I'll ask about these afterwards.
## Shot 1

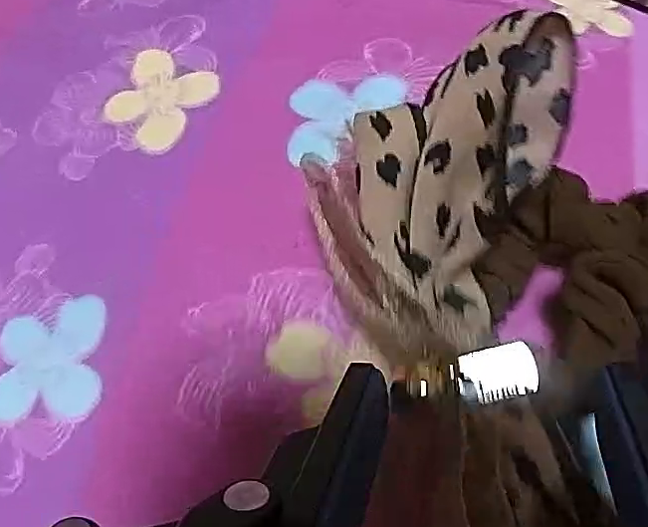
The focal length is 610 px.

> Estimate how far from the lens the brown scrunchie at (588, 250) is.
130mm
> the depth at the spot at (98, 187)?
176mm
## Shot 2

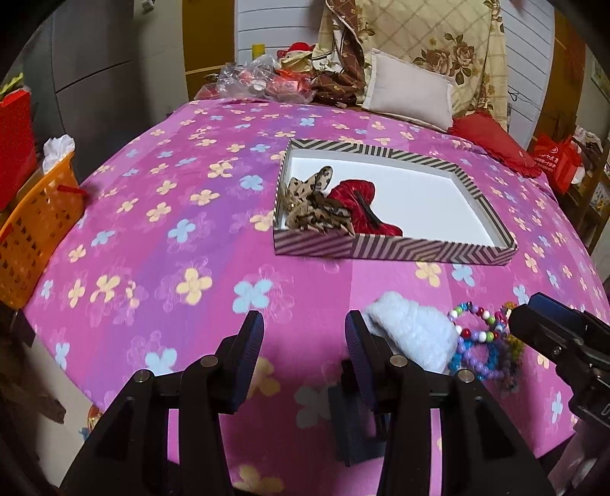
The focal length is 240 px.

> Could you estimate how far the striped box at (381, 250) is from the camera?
232mm
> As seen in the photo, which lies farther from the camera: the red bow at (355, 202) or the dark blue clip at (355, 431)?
the red bow
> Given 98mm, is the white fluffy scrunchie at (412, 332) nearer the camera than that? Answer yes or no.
no
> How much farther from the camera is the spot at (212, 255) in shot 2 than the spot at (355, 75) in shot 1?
51mm
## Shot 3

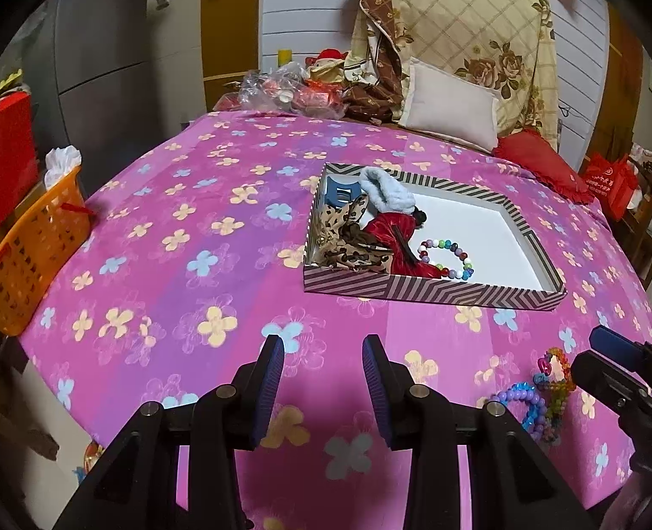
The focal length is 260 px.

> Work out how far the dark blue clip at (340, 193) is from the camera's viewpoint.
346mm
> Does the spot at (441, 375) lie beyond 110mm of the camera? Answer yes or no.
yes
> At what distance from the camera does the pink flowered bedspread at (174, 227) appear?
322mm
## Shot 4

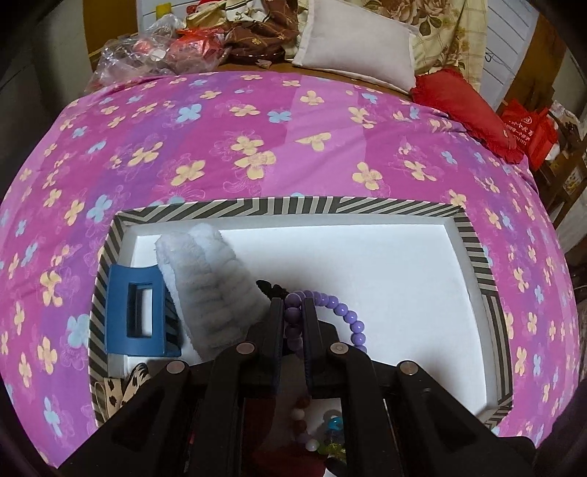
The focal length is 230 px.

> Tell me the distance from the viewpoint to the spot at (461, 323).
165mm
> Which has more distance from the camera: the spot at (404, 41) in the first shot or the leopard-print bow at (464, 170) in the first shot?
the spot at (404, 41) in the first shot
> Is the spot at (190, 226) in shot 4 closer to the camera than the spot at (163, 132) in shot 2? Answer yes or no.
yes
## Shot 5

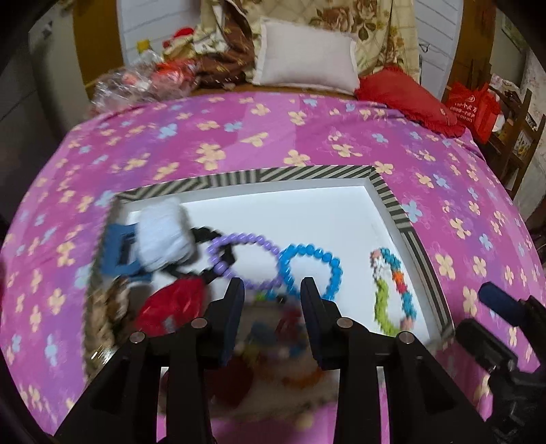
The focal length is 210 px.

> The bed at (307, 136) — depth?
324mm
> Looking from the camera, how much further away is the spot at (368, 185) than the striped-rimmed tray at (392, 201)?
44mm
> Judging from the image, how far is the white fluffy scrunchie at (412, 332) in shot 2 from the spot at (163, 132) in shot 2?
704mm
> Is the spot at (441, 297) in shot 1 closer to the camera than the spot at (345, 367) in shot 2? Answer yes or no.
yes
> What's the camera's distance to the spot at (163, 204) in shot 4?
145mm
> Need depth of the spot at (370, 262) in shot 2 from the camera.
245mm
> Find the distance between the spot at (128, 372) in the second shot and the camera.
149mm
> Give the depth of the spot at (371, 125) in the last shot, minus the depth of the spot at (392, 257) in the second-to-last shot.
201mm
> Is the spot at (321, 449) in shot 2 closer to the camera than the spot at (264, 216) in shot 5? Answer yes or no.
yes
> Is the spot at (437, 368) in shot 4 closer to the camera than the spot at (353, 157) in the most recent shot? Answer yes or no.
yes
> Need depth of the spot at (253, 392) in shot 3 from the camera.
76mm
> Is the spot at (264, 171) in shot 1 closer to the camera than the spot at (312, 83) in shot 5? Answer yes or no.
yes
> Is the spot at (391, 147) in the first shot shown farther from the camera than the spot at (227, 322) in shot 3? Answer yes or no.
no
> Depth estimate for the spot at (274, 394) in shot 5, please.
129mm
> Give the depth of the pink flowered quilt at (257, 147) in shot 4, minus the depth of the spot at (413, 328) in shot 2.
88mm
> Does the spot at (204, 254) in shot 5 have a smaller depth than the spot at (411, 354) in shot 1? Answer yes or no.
no
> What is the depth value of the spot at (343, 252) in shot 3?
231mm
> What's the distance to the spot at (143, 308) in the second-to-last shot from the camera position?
138mm
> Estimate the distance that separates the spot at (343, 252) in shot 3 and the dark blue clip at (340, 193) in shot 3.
144mm
